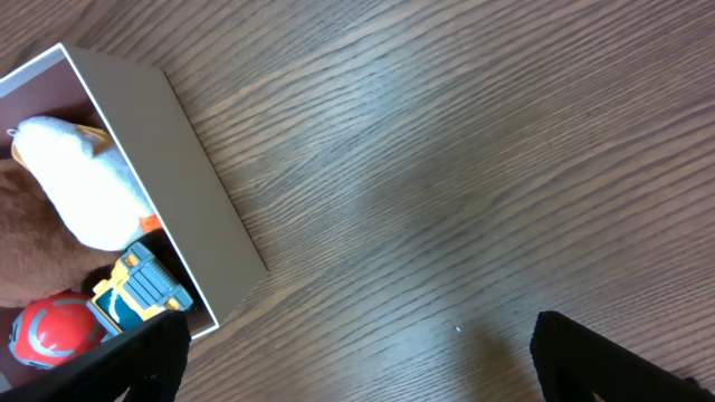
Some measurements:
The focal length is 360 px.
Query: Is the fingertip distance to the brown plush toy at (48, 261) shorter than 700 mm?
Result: yes
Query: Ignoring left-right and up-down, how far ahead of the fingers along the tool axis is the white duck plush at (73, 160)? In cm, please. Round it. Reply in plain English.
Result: The axial distance from the jaws to the white duck plush at (73, 160) is 16 cm.
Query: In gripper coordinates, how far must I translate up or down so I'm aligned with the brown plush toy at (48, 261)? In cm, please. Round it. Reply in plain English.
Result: The gripper's vertical error to the brown plush toy at (48, 261), expressed in its own frame, is 8 cm down.
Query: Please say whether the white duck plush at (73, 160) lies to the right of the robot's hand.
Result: no
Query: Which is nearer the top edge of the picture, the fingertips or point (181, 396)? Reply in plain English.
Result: The fingertips are nearer the top of the picture than point (181, 396).
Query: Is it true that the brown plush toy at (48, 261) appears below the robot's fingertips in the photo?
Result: No.
